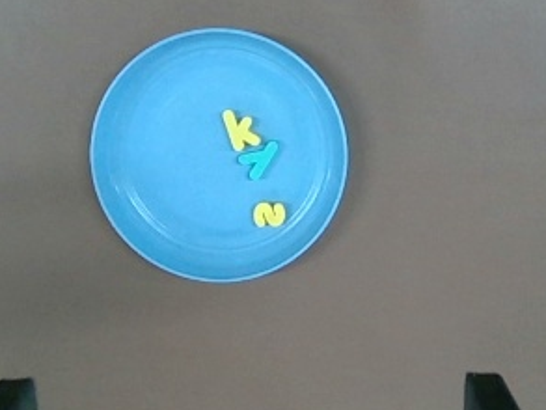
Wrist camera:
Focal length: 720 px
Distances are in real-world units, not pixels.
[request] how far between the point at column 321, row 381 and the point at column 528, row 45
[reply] The straight-line distance between the point at column 321, row 381 and the point at column 528, row 45 is 32.3 centimeters.
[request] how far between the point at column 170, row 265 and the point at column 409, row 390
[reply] The straight-line distance between the point at column 170, row 265 and the point at column 409, row 390 is 22.6 centimeters.
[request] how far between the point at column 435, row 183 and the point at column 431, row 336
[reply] The straight-line distance between the point at column 435, row 183 and the point at column 431, row 336 is 12.9 centimeters.
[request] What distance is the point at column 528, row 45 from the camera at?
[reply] The point at column 528, row 45 has a depth from the camera of 55.2 centimeters.
